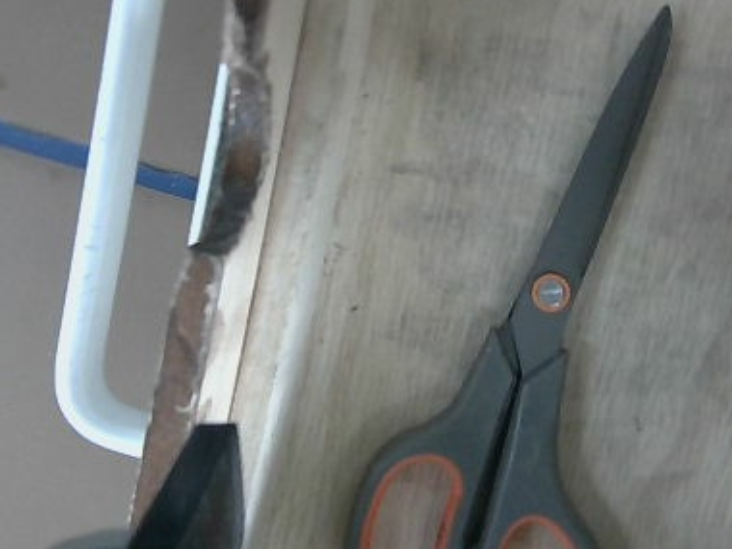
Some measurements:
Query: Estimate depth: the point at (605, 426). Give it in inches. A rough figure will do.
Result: 10 inches
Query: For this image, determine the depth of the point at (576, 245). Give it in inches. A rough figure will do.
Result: 9 inches
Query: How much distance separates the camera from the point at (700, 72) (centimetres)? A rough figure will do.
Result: 23 centimetres
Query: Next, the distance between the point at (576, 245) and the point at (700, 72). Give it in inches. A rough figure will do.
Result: 2 inches
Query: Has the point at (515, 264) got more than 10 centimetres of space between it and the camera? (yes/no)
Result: yes
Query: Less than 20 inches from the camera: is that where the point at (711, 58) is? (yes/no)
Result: yes
